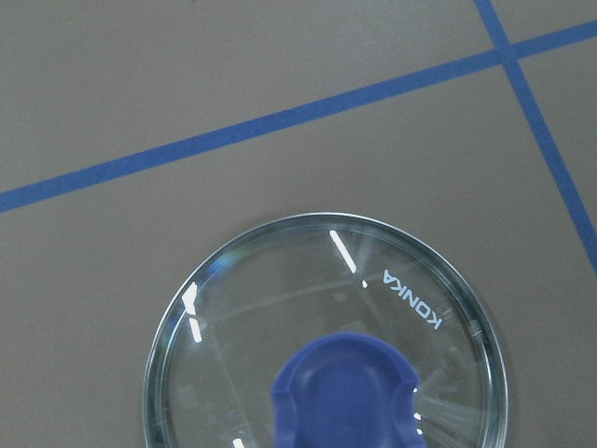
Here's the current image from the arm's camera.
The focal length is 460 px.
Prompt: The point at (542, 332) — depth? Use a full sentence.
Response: The distance between the lens and the point at (542, 332) is 24.2 cm.

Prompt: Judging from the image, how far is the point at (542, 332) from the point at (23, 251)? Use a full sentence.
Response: As the crow flies, the point at (542, 332) to the point at (23, 251) is 27.4 cm.

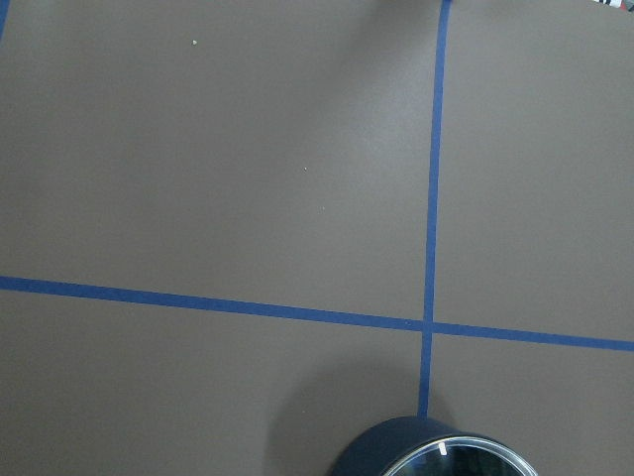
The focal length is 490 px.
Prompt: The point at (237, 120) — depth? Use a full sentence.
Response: The distance between the lens and the point at (237, 120) is 42.9 cm.

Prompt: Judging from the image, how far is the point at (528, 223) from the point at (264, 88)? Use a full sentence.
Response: As the crow flies, the point at (528, 223) to the point at (264, 88) is 29.5 cm.

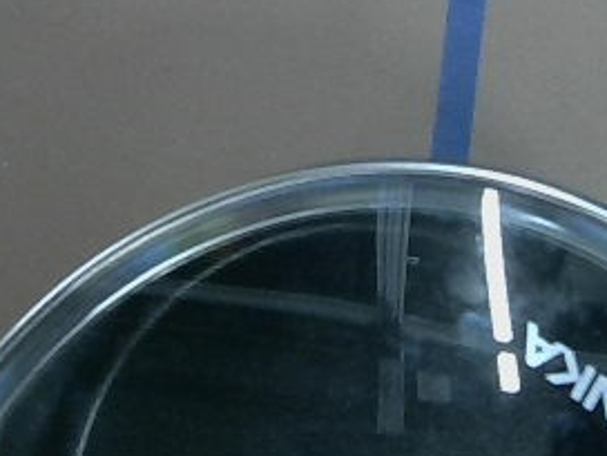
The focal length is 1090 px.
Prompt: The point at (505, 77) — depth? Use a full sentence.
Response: The distance between the lens and the point at (505, 77) is 27.9 cm.

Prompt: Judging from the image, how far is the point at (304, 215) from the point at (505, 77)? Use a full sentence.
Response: As the crow flies, the point at (304, 215) to the point at (505, 77) is 8.0 cm.

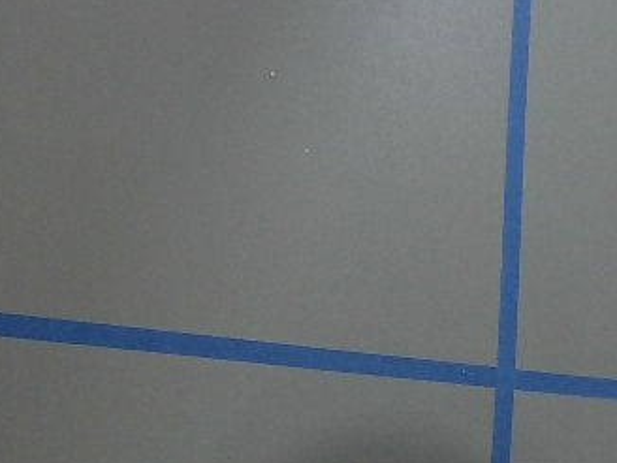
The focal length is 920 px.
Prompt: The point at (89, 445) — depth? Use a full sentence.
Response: The distance between the lens and the point at (89, 445) is 40.1 cm.

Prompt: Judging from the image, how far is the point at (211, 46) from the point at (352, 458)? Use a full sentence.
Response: As the crow flies, the point at (211, 46) to the point at (352, 458) is 20.2 cm.

